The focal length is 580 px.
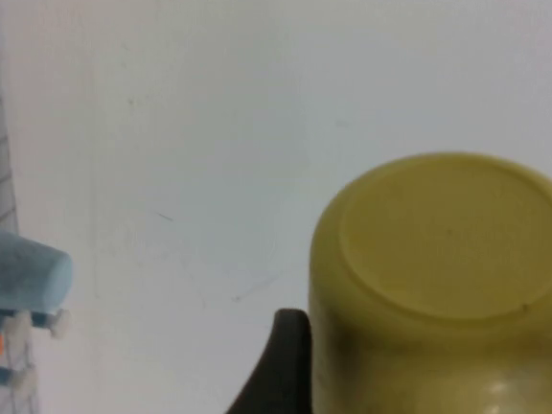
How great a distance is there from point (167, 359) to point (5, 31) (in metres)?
0.496

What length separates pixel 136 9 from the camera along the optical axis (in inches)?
23.49

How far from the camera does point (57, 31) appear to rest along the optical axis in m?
0.643

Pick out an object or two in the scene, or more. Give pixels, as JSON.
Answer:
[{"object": "pale blue cup", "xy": [14, 268]}]

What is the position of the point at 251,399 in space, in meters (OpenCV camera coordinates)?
(-0.003, 0.028, 0.084)

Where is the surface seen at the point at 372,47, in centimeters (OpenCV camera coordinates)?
(9.0, -14.9, 54.7)

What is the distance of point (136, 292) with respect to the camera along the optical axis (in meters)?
0.816

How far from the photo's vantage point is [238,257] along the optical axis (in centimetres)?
73.5

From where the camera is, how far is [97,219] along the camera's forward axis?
0.766 metres

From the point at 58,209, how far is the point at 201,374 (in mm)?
316

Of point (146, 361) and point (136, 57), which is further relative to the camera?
point (146, 361)

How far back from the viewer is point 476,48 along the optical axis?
52.6 cm

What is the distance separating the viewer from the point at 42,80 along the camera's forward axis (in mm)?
680

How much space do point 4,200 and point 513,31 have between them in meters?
0.654

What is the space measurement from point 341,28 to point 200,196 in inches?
10.53

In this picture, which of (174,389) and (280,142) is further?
(174,389)

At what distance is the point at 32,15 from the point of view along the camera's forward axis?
0.641 metres
